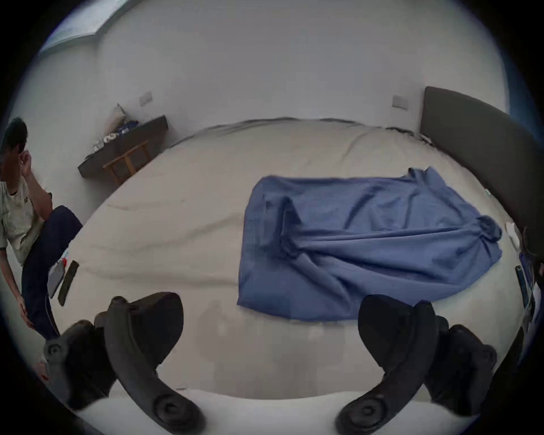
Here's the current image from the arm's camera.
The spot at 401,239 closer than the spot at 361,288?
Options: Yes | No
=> No
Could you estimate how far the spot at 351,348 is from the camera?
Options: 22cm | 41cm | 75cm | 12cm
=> 12cm
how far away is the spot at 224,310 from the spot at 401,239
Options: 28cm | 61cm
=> 28cm
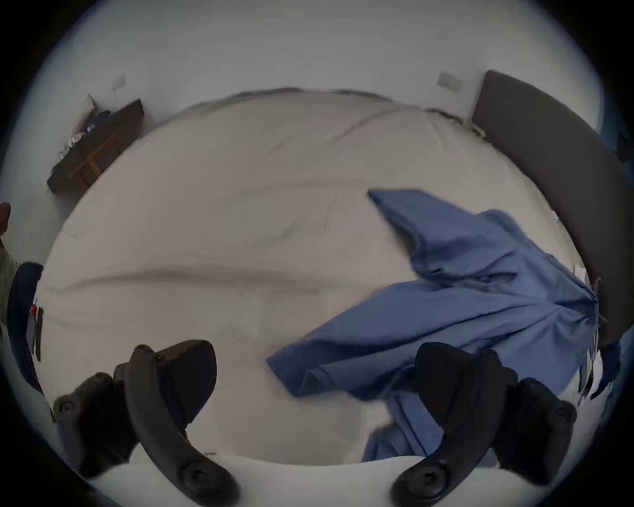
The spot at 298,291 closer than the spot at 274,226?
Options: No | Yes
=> Yes
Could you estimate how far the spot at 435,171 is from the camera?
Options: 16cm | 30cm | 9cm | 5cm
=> 30cm
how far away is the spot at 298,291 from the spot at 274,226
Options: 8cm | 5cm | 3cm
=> 8cm
